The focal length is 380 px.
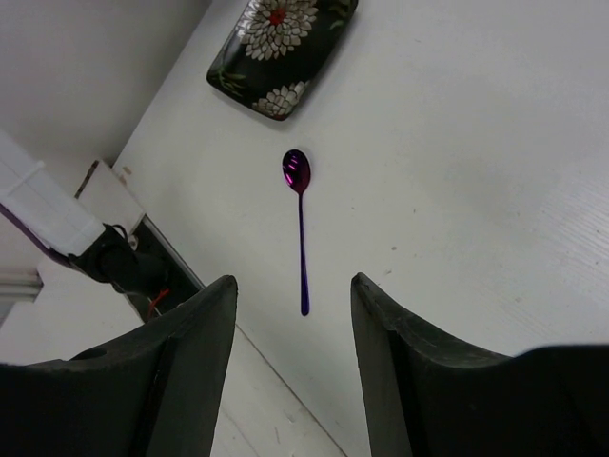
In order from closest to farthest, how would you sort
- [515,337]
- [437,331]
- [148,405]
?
[148,405] < [437,331] < [515,337]

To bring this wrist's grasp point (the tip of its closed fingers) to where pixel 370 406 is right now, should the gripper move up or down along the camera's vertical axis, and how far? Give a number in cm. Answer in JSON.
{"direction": "down", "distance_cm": 2.9}

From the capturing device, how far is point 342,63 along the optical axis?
494 mm

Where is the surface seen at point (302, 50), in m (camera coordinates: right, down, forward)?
(-0.006, -0.251, 0.522)

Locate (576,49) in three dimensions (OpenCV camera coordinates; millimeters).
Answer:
(262, -177, 361)

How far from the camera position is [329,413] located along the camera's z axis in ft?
1.364

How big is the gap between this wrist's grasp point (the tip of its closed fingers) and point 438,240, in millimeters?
283

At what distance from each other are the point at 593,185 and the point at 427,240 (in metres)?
0.153

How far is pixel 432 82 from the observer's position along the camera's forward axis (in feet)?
1.403

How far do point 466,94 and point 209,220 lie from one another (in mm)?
377

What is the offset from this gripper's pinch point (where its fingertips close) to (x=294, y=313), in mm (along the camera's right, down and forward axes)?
(-9, 81, 312)

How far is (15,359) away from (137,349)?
2.968 ft

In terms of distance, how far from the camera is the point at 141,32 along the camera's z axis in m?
0.638

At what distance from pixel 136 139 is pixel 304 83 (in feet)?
1.184

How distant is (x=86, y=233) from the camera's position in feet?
1.494

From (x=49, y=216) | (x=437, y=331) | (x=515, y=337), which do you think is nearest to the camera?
(x=437, y=331)

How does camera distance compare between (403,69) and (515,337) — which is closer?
(515,337)

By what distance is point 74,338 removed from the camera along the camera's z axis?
2.194 feet

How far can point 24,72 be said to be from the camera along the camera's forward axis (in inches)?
22.23

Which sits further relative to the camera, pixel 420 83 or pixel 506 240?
pixel 420 83

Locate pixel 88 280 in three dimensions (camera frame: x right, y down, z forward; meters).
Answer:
(-0.396, 0.089, 0.680)

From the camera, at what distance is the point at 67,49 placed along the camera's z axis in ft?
1.910

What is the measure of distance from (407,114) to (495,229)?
16.4 centimetres

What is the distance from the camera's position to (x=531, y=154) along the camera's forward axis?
0.364 meters

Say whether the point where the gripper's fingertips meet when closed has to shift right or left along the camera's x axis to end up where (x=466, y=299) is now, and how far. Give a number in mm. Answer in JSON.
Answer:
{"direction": "right", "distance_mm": 163}

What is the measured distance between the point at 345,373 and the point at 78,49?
2.070 feet

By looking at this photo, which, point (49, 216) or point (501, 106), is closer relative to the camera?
point (501, 106)
